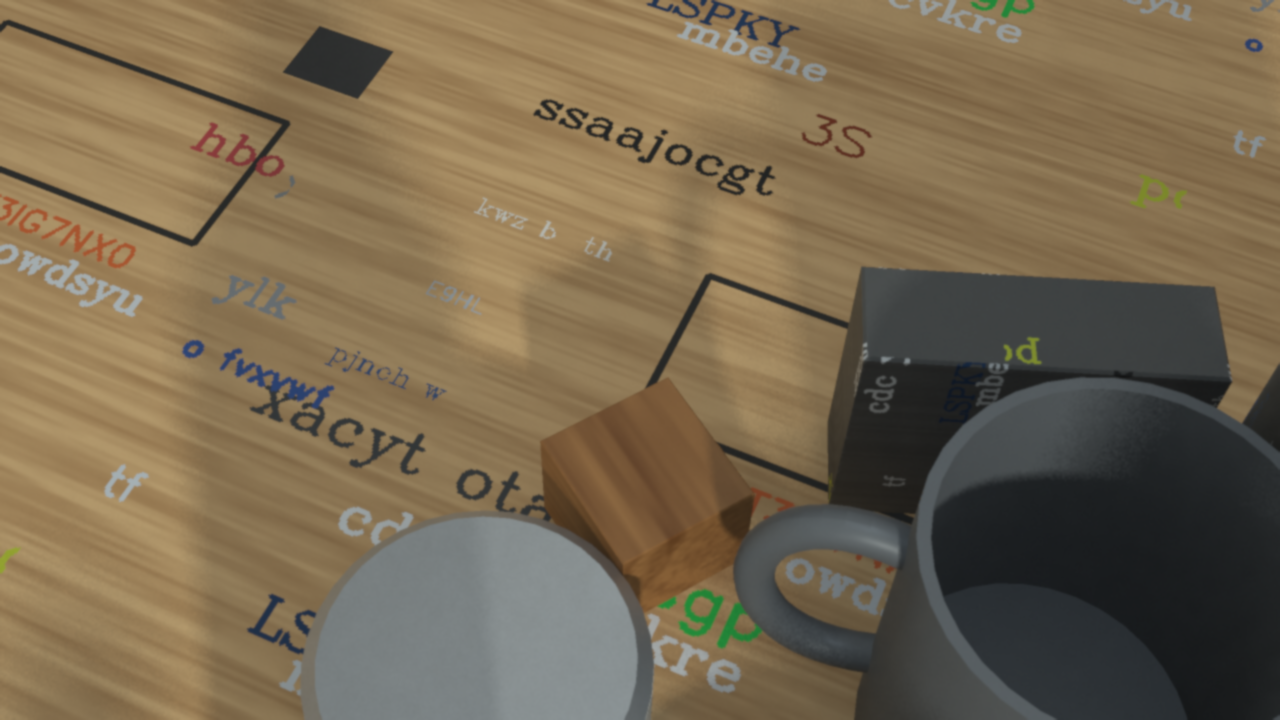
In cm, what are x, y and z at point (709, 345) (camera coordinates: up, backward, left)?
(0.4, -47.7, -2.1)

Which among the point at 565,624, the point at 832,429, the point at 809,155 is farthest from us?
the point at 809,155

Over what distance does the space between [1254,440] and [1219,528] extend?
3.2 centimetres

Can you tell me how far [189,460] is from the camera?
45.1 cm

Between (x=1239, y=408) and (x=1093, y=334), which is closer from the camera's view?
(x=1093, y=334)

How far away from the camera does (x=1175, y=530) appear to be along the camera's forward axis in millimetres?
381

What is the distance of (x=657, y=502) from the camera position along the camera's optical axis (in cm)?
40.5

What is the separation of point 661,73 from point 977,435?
0.23 m

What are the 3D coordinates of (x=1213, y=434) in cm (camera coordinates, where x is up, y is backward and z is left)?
(-1.6, -35.0, -12.6)

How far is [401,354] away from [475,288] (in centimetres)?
3.2

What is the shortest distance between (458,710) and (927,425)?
0.450ft

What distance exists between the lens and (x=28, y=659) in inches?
16.38

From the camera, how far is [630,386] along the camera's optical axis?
46.8cm

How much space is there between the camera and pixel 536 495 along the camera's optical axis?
44.6 cm

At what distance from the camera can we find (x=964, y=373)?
1.268 feet

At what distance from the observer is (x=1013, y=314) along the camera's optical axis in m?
0.39

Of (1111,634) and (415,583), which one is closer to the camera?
(415,583)
